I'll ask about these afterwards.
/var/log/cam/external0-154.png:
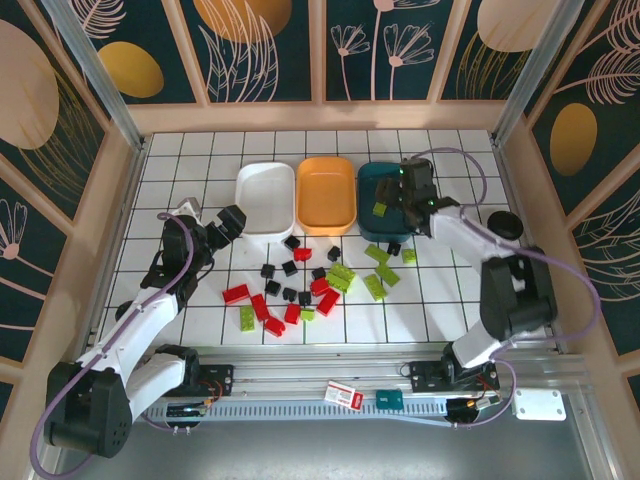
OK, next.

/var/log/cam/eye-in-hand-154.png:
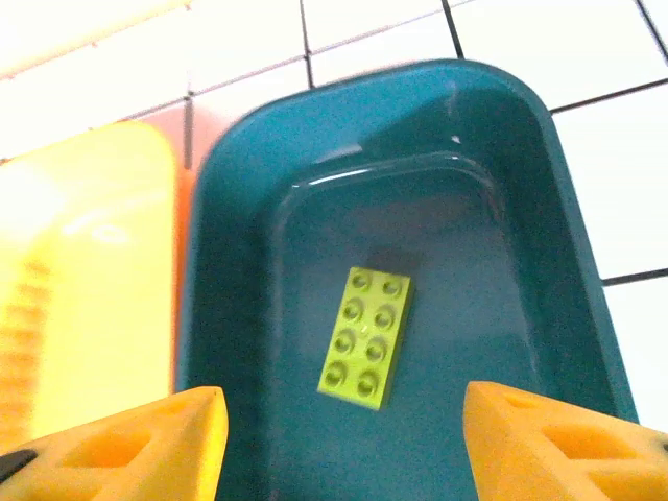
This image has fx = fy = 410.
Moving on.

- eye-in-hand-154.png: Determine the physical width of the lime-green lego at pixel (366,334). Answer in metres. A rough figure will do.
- 0.03 m wide.
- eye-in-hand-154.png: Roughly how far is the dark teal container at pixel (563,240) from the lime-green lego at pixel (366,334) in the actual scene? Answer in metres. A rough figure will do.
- I'd say 0.10 m.
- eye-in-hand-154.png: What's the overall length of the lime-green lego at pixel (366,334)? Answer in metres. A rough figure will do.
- 0.06 m.
